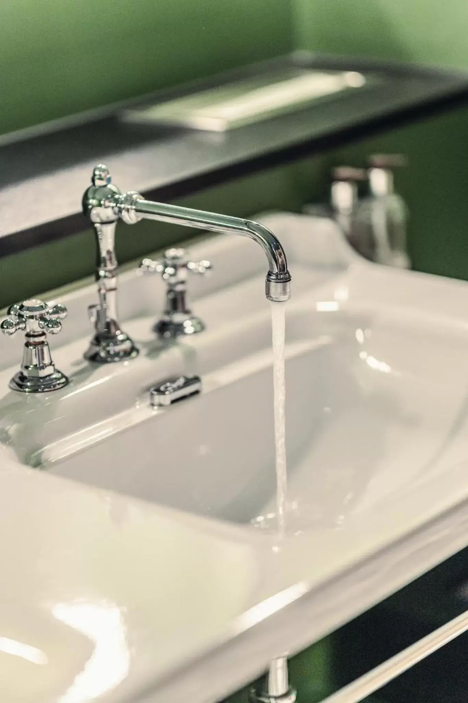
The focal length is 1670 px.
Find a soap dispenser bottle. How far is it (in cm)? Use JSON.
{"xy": [382, 216], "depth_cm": 223.0}
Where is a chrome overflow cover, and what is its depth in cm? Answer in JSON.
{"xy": [174, 390], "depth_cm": 178.3}
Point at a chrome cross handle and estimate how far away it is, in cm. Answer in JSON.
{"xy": [176, 292], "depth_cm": 187.1}
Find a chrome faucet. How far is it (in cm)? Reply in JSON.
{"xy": [138, 210], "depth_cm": 174.2}
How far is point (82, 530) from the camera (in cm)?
147.5
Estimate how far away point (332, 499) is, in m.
1.84
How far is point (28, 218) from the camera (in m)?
1.83
